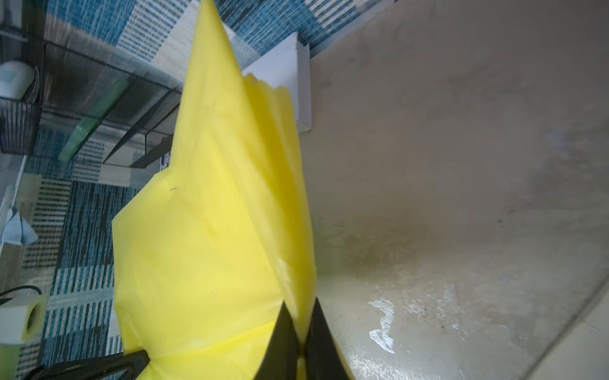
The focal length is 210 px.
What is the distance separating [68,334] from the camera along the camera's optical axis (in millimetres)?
630

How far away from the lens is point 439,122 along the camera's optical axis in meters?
0.277

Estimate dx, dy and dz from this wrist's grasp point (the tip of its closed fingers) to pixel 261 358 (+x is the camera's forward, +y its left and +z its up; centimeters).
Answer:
(4.3, 2.6, -5.2)

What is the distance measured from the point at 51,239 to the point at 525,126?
1078 millimetres

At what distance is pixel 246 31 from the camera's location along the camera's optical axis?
42.4 centimetres

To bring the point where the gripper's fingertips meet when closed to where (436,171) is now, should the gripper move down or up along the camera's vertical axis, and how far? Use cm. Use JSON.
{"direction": "up", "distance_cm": 7.1}

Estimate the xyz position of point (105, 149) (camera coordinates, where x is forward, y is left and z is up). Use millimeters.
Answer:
(758, 693, 129)

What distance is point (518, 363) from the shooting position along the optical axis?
20.6 centimetres

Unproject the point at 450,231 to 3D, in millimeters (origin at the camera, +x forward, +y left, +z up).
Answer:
(253, -178, -48)

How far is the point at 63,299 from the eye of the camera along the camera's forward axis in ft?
2.072

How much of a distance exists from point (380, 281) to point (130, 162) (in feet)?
3.052

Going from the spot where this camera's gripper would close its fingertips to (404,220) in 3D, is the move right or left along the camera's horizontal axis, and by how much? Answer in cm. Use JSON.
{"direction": "right", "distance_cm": 13.8}

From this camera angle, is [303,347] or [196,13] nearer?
[303,347]

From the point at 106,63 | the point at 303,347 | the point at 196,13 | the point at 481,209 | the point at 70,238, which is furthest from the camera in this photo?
the point at 70,238

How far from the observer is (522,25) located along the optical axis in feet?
0.791

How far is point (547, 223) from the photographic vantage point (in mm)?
207

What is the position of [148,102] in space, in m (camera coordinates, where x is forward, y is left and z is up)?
(0.605, 0.432, 0.229)

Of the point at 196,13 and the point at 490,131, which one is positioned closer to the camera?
the point at 490,131

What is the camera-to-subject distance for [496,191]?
233 mm

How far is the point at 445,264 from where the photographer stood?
25.2 centimetres

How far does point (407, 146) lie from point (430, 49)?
13.0 centimetres

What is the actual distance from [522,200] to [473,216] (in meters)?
0.043

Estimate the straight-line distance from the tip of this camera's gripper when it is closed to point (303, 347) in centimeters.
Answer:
2.4

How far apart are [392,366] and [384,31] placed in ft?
1.490

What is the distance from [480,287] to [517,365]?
67mm

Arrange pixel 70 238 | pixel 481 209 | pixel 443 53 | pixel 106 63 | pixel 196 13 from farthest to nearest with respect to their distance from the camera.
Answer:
pixel 70 238, pixel 106 63, pixel 196 13, pixel 443 53, pixel 481 209
